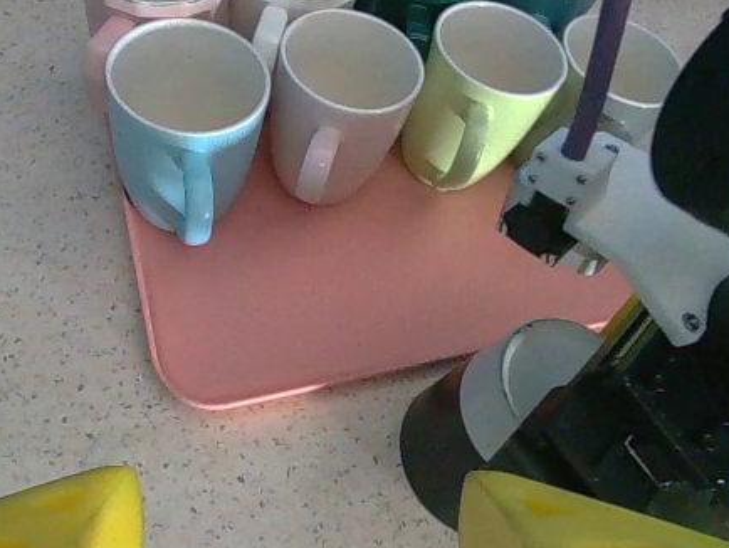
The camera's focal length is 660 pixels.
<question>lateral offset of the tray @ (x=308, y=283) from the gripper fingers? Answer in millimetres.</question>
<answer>4 millimetres to the right</answer>
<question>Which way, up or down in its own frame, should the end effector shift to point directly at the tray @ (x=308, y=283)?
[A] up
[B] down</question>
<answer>B</answer>
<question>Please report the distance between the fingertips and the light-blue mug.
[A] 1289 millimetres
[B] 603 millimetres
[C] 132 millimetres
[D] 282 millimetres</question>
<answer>D</answer>
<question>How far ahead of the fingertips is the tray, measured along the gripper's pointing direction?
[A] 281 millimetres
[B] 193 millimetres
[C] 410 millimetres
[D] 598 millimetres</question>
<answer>A</answer>
